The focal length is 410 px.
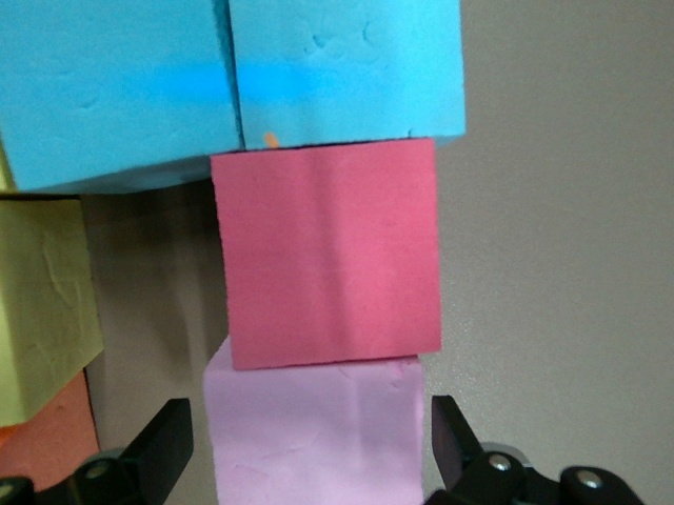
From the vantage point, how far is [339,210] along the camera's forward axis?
109 mm

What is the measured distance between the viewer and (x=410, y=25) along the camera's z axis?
10.3cm

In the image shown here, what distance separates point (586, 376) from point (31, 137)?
0.225m

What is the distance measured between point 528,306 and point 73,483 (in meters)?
0.171

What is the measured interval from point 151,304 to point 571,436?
0.653 ft

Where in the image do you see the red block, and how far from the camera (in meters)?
[329, 247], 0.110 meters

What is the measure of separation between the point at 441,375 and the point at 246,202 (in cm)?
12.2

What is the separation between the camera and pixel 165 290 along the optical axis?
173 millimetres

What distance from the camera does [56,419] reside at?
0.496 ft

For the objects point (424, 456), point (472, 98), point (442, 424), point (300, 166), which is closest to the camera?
point (300, 166)

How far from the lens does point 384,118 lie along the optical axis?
0.349ft

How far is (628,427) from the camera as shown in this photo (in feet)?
0.615

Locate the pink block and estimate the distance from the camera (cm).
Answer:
(317, 431), 11.7 cm

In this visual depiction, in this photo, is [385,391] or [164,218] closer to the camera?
[385,391]

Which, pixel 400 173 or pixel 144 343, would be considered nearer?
pixel 400 173

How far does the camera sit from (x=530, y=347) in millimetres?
181

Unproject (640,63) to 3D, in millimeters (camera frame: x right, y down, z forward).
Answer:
(124, -79, 166)

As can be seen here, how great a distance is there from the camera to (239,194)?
0.352ft

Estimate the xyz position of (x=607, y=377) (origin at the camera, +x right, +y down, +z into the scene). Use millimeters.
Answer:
(122, 56, 184)
